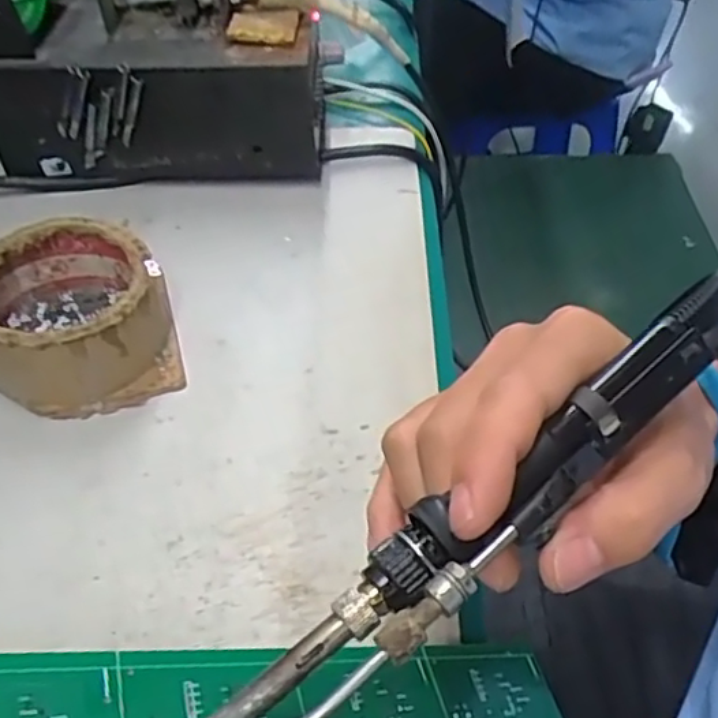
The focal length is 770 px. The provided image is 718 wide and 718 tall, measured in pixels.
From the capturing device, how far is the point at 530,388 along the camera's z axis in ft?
0.71

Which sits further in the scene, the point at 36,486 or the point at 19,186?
the point at 19,186

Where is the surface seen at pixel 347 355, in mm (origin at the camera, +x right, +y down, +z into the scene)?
(-5, -1, 381)

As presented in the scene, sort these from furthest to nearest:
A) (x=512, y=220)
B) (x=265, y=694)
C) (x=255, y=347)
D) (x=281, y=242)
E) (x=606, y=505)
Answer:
1. (x=512, y=220)
2. (x=281, y=242)
3. (x=255, y=347)
4. (x=606, y=505)
5. (x=265, y=694)

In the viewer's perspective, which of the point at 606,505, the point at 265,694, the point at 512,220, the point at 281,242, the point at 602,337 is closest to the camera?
the point at 265,694

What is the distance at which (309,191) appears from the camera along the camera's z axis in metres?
0.47

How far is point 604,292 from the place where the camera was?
32.50 inches

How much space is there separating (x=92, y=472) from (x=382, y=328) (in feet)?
0.50

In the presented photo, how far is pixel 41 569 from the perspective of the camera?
30.4 cm

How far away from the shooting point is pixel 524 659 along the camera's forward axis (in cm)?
27.4

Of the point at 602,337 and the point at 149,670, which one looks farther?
the point at 602,337

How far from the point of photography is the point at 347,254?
43.2 centimetres

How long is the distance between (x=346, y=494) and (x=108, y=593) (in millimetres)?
98

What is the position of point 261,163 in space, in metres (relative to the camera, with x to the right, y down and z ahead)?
(-0.055, -0.111, 0.462)

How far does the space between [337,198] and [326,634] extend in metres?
0.32

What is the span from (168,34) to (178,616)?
30.5cm

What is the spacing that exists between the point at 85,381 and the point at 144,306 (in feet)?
0.14

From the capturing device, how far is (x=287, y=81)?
426 mm

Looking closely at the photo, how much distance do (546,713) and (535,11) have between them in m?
0.96

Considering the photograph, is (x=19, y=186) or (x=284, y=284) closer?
(x=284, y=284)

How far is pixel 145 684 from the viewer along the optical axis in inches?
8.06

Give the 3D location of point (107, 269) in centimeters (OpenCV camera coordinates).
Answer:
(-12.3, -4.3, 40.1)

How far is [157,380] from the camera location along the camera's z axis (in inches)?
14.44
